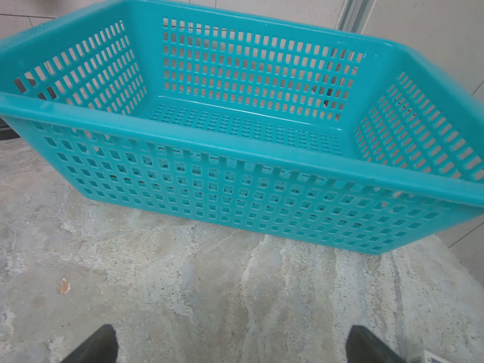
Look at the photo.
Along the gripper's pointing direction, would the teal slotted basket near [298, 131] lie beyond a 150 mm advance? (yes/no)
yes

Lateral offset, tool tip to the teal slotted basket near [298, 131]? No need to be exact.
91 mm to the right

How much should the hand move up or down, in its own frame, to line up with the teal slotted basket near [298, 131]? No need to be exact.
16 mm up

